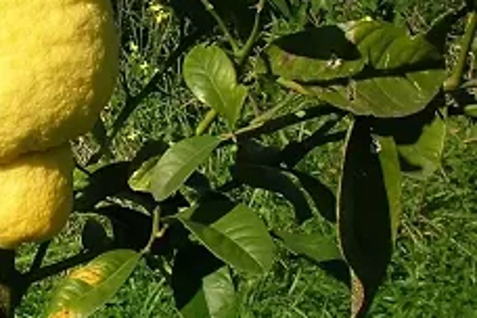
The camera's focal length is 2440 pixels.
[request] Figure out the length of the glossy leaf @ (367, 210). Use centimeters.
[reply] 8.3 cm
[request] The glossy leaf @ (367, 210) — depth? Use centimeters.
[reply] 105.2 cm
